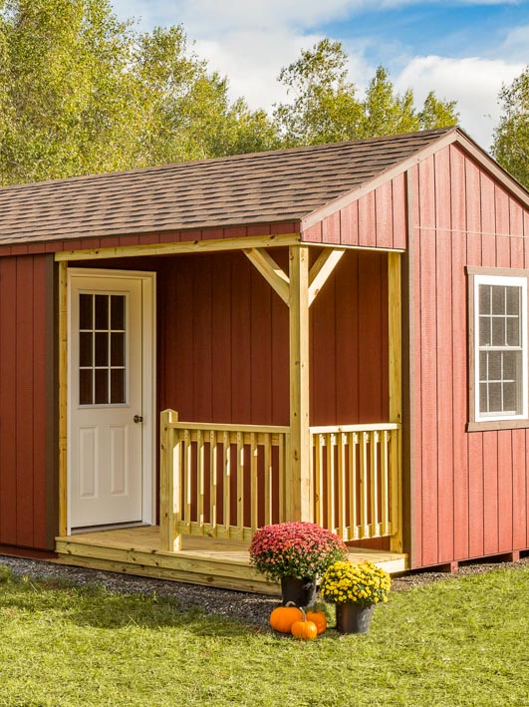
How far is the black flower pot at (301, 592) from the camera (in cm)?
734.0
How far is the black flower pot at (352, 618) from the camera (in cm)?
698.0
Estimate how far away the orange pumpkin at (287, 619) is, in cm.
701.2
